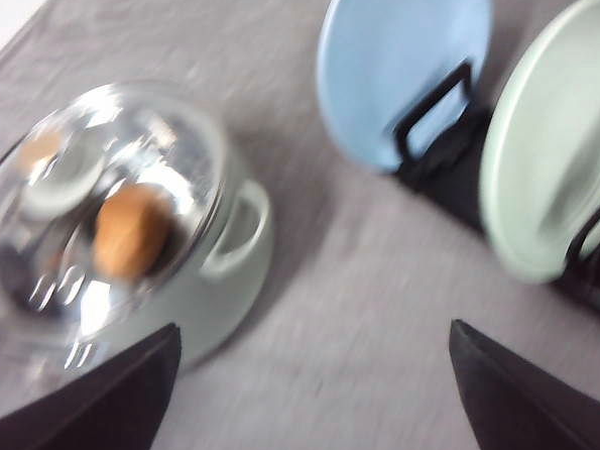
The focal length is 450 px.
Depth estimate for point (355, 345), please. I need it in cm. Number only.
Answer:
40.0
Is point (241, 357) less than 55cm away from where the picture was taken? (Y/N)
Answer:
Y
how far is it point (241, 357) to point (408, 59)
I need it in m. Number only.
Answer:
0.321
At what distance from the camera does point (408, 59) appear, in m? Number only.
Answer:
0.432
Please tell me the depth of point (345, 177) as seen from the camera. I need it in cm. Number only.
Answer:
49.6
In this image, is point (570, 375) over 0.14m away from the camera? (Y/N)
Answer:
Y
